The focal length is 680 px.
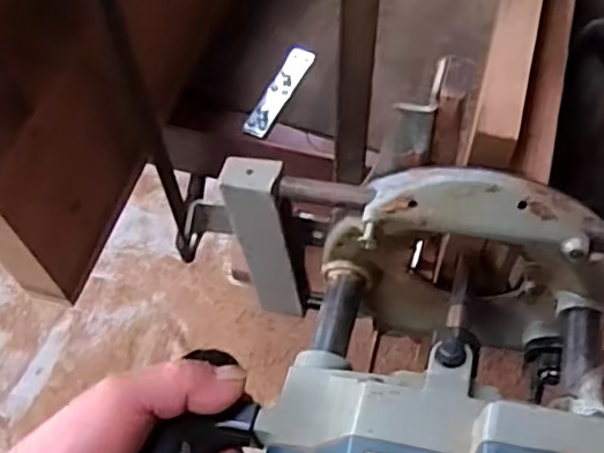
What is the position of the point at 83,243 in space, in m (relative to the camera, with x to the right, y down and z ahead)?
(-0.185, 0.016, 0.596)

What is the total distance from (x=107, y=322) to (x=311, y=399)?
120.7 centimetres

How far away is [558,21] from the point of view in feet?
1.302

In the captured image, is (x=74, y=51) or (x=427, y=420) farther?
(x=74, y=51)

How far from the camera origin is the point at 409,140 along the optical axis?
12.35 inches

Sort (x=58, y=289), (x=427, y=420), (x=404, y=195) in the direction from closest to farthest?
1. (x=427, y=420)
2. (x=404, y=195)
3. (x=58, y=289)

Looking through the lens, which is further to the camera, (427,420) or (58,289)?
(58,289)

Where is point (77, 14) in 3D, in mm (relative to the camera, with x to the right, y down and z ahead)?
(-161, -153, 516)

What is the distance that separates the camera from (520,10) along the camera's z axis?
351mm

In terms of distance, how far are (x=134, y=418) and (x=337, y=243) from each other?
0.133 metres

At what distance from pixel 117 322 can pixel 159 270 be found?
142 mm

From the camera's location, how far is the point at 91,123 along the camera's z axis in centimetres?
56.4

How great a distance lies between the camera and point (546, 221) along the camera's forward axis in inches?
11.92

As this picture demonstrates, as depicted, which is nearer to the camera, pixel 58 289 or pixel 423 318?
pixel 423 318

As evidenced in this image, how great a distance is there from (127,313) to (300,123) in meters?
0.889

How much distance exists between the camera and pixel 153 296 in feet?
4.859

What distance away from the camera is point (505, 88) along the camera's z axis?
32.5 cm

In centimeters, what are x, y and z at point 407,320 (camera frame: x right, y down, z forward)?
(6.5, 5.8, 40.6)

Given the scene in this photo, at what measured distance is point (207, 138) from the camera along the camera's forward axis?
2.496 feet

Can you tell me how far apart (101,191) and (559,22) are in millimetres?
392

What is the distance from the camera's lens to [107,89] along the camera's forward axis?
56.8cm

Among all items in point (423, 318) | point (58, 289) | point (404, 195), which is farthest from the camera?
point (58, 289)
